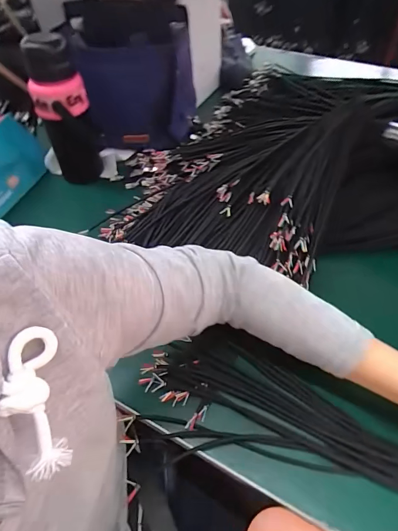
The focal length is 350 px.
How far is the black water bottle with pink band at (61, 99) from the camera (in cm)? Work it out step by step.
Edge pixels: (36, 32), (90, 183)
Actual span ≈ 26.0 cm
Span in pixels = √((90 − 36)² + (183 − 32)²) = 160 px
Depth = focal length × actual span ÷ span in pixels = 350 × 26.0 ÷ 160 = 56.9 cm
